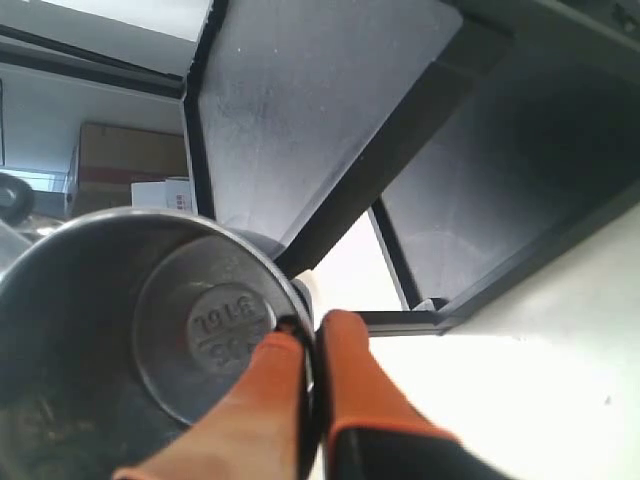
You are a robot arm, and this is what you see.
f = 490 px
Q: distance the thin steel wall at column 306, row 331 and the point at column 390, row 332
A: 25.1 cm
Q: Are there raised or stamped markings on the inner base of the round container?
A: Yes, there are.
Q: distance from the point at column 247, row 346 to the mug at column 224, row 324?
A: 1.0 cm
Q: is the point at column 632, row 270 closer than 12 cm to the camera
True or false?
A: false
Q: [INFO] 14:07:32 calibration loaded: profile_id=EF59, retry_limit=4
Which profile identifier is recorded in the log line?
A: EF59
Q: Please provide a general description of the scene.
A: A gripper with orange fingers is positioned at the rim of a metallic, cup-like container with markings stamped on its base. Beside it are grey panels with black frames, resembling shelving. A brown box and a smaller white box are visible in the background.
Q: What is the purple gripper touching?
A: The gripper is orange, not purple; it is at the container's rim.
